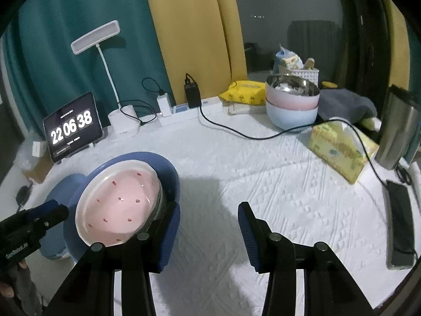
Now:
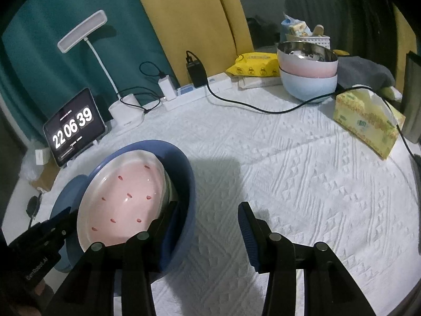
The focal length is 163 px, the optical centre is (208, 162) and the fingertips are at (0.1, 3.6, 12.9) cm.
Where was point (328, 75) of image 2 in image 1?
[309, 108]
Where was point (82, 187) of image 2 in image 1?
[76, 186]
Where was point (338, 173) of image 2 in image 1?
[305, 194]
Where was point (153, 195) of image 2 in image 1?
[144, 199]
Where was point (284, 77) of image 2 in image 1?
[269, 107]
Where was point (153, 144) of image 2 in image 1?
[147, 156]
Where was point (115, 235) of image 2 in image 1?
[107, 233]
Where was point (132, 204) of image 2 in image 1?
[124, 206]
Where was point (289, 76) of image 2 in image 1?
[273, 107]
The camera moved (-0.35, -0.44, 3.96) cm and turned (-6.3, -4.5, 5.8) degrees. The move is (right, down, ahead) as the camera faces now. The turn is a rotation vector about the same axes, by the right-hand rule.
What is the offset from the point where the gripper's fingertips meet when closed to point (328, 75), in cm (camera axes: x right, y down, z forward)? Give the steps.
In image 1: (309, 108)
Lens distortion: too large to triangulate
Depth by eye: about 18.2 cm
Right of the camera: about 19.5 cm
Down from the camera: about -14.1 cm
Offset = (right, down, depth) - fingertips = (19.5, -14.1, 18.2) - (0.1, 3.6, 12.9) = (19.4, -17.7, 5.3) cm
If I closed now, would that point be between the fingertips? no
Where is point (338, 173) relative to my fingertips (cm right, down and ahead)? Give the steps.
In image 1: (305, 194)
Lens distortion: too large to triangulate
Depth by eye: about 15.6 cm
Right of the camera: about 16.3 cm
Down from the camera: about 1.3 cm
Offset = (right, down, depth) - fingertips = (16.3, 1.3, 15.6) - (0.1, 3.6, 12.9) = (16.2, -2.3, 2.7) cm
If I closed now, would that point be between the fingertips? no
